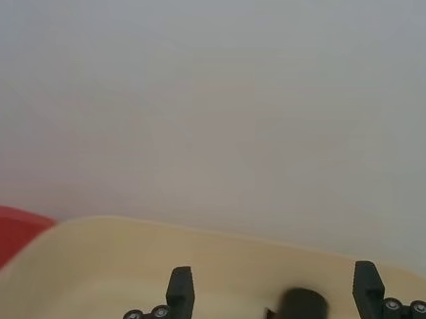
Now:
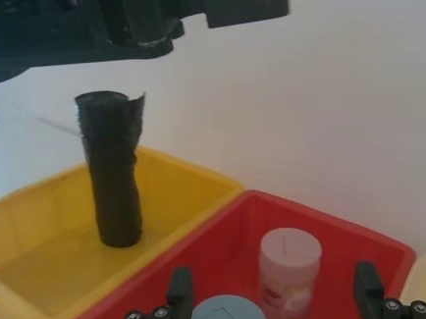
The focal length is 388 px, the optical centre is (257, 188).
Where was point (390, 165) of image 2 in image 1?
[37, 131]
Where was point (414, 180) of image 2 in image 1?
[64, 143]
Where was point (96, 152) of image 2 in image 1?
out of view
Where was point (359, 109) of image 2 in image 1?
out of view
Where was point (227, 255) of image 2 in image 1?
out of view
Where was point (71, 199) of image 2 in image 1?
out of view
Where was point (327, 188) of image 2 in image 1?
out of view
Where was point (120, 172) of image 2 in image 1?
out of view
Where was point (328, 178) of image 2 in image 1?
out of view
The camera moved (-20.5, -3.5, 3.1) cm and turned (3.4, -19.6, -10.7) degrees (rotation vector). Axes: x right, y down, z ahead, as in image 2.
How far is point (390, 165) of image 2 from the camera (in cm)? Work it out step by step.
In image 1: (37, 131)
Lens distortion: small
Without the rotation = (37, 131) rotated by (-3.4, 19.6, 10.7) degrees = (199, 136)
Disparity in x = 199 − 390 = -191 px
Pixels from centre = 199 − 257 = -58 px
Depth = (focal length × move right − pixels from centre × move ahead) ÷ disparity = (388 × (-20.5) − (-58) × 3.1) ÷ (-191) = (-7954 − (-179.8)) ÷ (-191) = -7774.2 ÷ (-191) = 40.7 cm
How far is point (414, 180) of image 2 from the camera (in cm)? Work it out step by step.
In image 1: (64, 143)
Lens distortion: small
Without the rotation = (64, 143) rotated by (-3.4, 19.6, 10.7) degrees = (219, 150)
Disparity in x = 219 − 414 = -195 px
Pixels from centre = 219 − 257 = -38 px
Depth = (focal length × move right − pixels from centre × move ahead) ÷ disparity = (388 × (-20.5) − (-38) × 3.1) ÷ (-195) = (-7954 − (-117.8)) ÷ (-195) = -7836.2 ÷ (-195) = 40.2 cm
